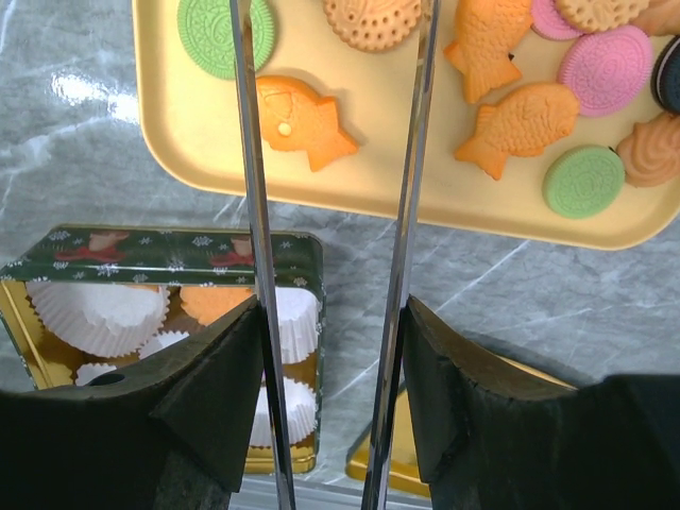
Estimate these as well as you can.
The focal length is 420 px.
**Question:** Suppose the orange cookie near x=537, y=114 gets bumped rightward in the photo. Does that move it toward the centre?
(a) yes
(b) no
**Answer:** (b) no

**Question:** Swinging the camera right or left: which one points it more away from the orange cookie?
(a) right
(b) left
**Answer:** (b) left

